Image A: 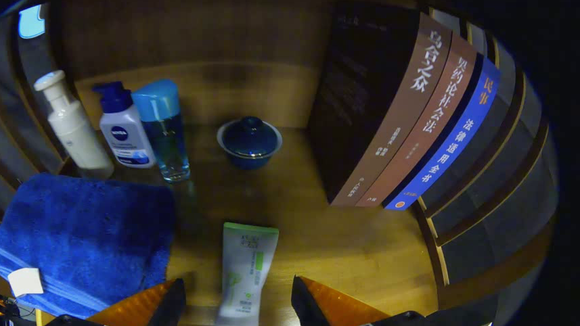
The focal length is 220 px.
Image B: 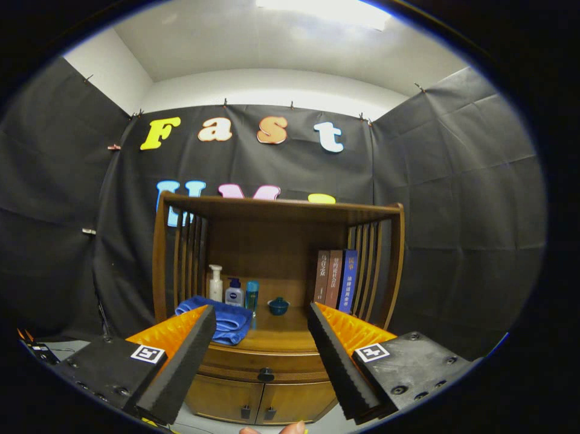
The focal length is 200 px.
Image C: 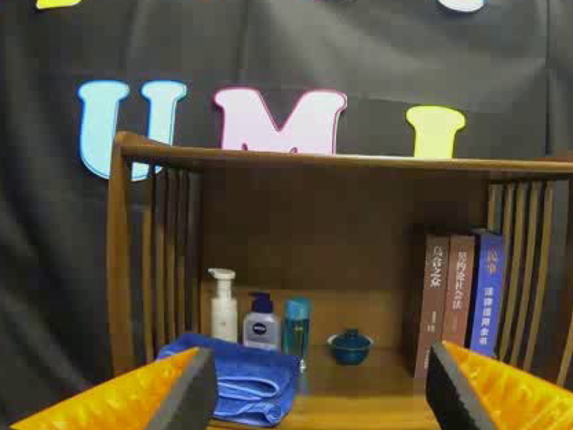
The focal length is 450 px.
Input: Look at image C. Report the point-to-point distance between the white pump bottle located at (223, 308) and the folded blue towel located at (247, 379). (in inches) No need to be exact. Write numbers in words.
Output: Seven inches.
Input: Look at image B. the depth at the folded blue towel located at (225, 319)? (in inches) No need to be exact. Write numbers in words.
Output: Fifteen inches.
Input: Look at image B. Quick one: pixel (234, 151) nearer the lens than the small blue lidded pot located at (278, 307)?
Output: No.
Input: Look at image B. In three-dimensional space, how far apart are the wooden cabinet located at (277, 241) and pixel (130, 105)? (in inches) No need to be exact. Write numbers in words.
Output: Seventy-five inches.
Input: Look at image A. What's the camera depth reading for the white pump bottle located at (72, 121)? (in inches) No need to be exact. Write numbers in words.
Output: Six inches.
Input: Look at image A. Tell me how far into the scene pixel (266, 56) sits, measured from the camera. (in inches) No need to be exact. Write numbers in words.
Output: Ten inches.
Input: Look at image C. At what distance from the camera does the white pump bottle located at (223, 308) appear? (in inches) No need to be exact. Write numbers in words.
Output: Twenty-seven inches.
